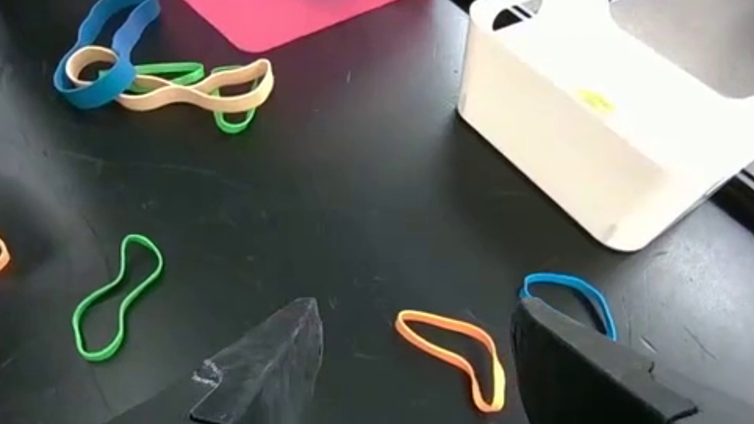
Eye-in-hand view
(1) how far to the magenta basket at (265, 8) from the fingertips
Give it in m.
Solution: My estimate: 0.35 meters.
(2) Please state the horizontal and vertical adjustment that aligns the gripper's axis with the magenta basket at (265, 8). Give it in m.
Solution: It's 0.10 meters to the left and 0.08 meters up.
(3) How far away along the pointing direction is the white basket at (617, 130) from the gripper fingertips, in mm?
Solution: Close to 192 millimeters.
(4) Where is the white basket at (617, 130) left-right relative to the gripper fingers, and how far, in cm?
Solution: Maybe 12 centimeters to the right.
